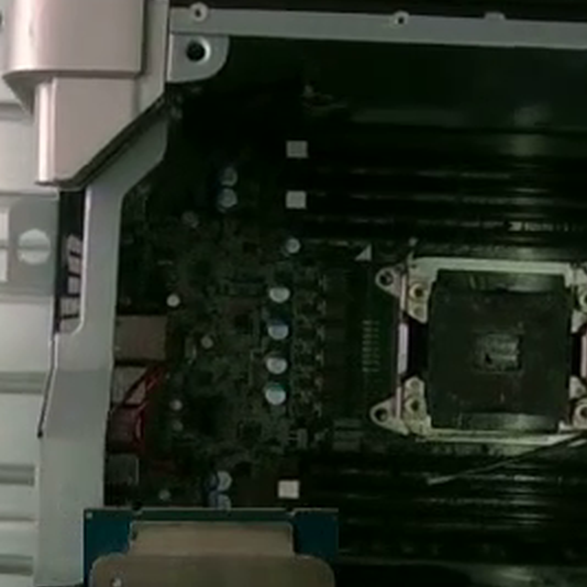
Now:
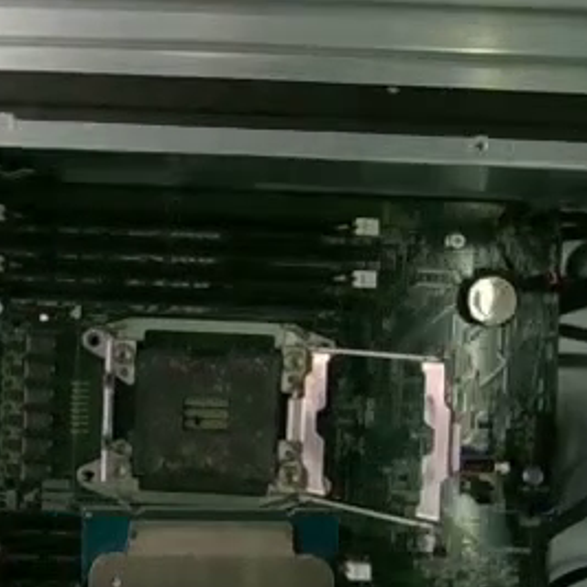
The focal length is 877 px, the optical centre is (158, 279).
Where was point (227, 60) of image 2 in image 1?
hidden
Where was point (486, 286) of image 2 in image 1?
out of view
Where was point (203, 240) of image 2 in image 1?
[493, 180]
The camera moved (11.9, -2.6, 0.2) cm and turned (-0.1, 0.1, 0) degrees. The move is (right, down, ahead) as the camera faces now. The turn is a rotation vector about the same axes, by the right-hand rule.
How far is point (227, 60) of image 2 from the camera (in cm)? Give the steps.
Match in image 1: hidden, so can't triangulate
Depth by eye ~ 38.2 cm
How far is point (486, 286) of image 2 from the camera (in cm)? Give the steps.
Match in image 1: out of view, so can't triangulate
Depth by eye ~ 35.0 cm
